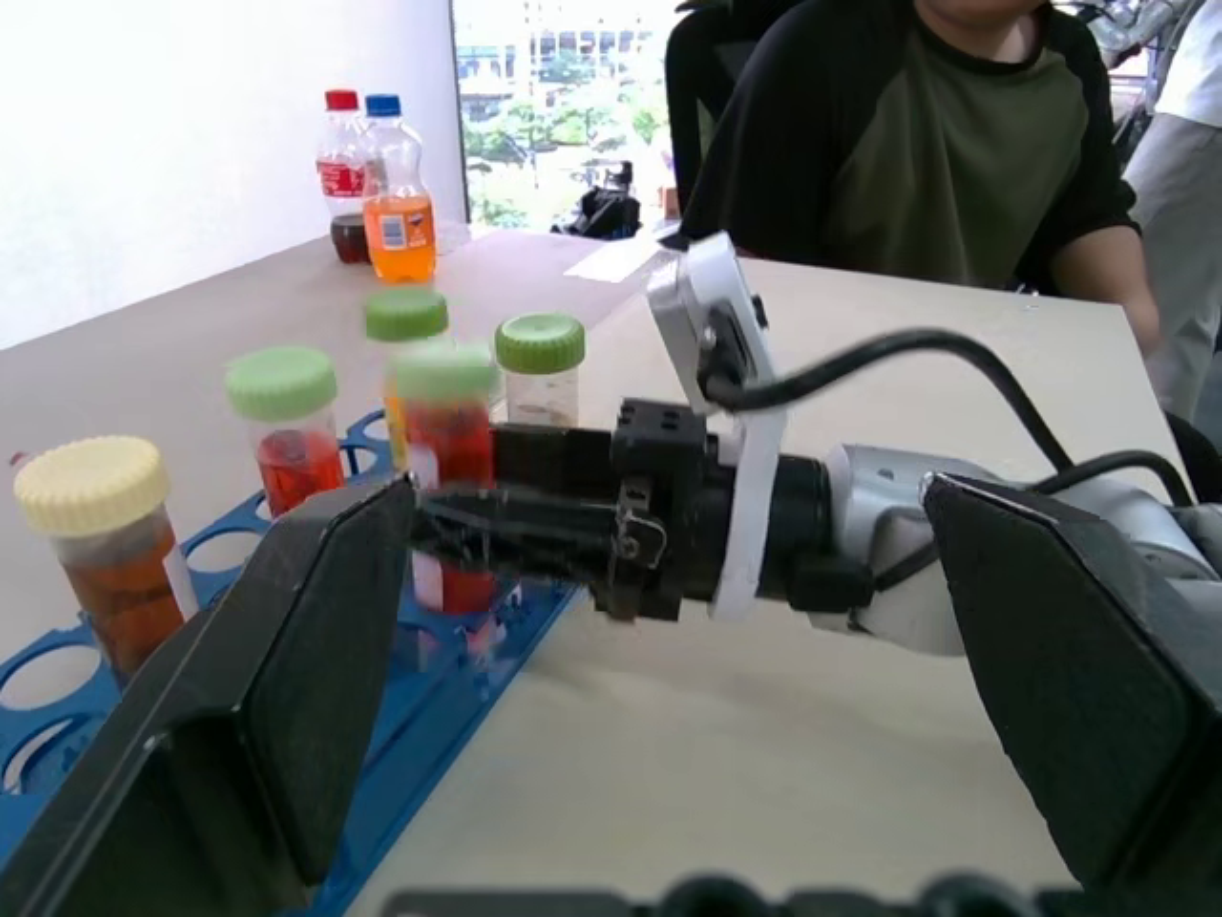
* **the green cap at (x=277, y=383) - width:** 0.035 meters
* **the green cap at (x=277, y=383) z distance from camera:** 0.247 meters
